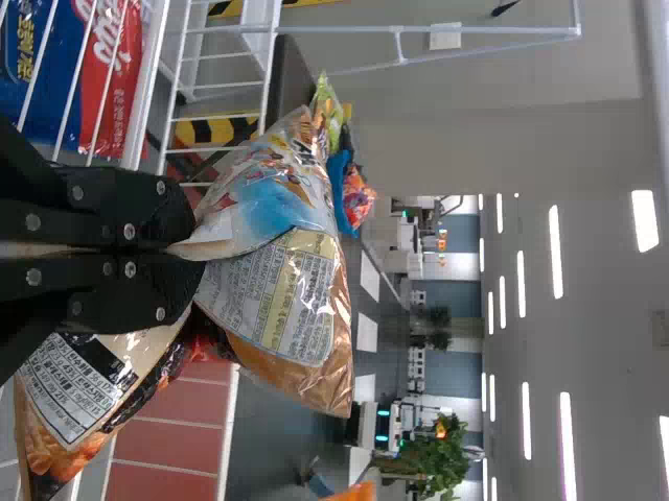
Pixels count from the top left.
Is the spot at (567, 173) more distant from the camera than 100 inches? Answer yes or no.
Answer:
No.
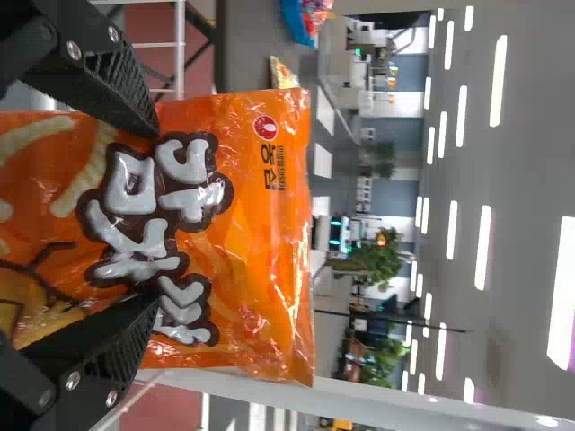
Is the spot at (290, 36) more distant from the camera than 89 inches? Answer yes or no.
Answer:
No.
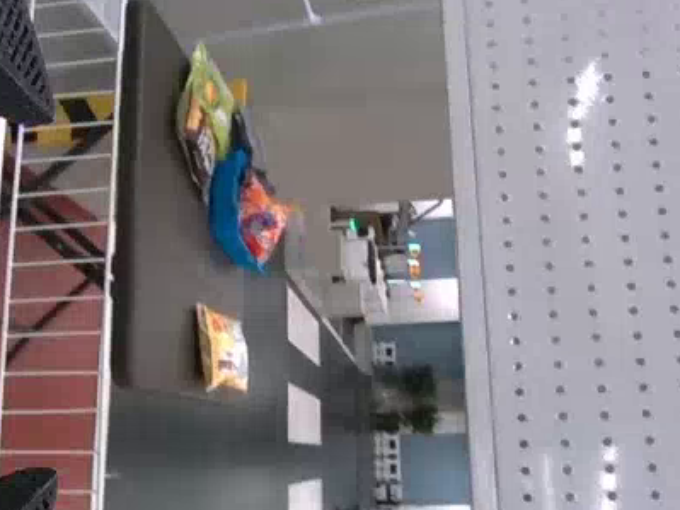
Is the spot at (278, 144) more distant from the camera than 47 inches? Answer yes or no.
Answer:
Yes.
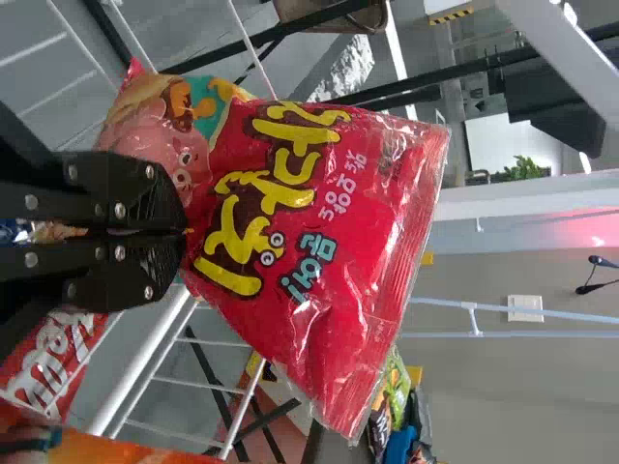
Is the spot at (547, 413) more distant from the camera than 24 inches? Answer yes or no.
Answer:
Yes.
